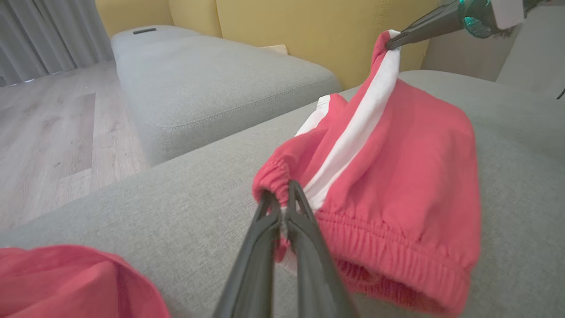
Determine the additional camera distance of the spot at (288, 71) over the spot at (199, 205).
Answer: That's about 39.3 centimetres.
How far does the camera sit from the spot at (67, 68)?
Answer: The camera is 246.2 centimetres from the spot at (67, 68).
At what distance from the camera does the spot at (174, 243) appear?
Answer: 17.2 centimetres or so.
Quick one: how much further out is the spot at (378, 27) than the spot at (102, 302)?
Answer: 46.0 centimetres farther.
